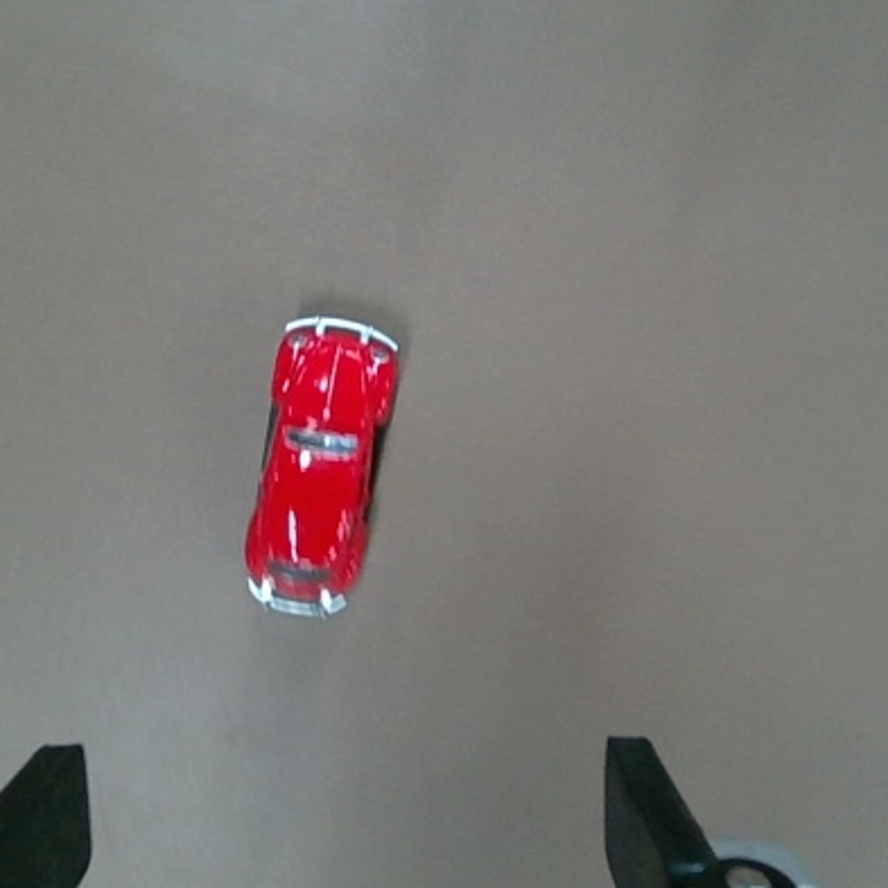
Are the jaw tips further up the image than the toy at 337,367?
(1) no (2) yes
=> (1) no
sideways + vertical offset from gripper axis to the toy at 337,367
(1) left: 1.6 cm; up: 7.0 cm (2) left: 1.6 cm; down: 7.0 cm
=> (1) left: 1.6 cm; up: 7.0 cm
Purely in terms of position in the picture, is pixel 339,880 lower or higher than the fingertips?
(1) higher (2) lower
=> (2) lower
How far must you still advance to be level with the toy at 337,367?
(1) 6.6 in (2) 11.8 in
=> (1) 6.6 in
